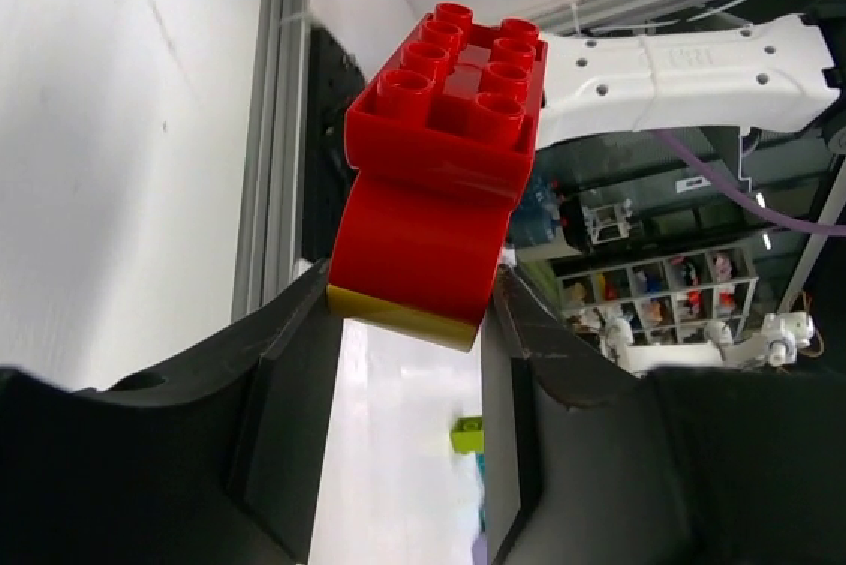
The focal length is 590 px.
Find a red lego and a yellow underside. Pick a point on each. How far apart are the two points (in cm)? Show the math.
Red lego: pixel (440, 129), depth ≈ 10.9 cm
Yellow underside: pixel (443, 331), depth ≈ 11.8 cm
Gap in the image plane ≈ 3.9 cm
Depth gap = 11.8 − 10.9 = 0.9 cm
Straight-line distance = √(gap in the image plane² + depth gap²) = √(3.9² + 0.9²) = 4.0 cm
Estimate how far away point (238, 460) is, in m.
0.073
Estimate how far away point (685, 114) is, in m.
0.377
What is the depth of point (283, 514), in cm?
9.5
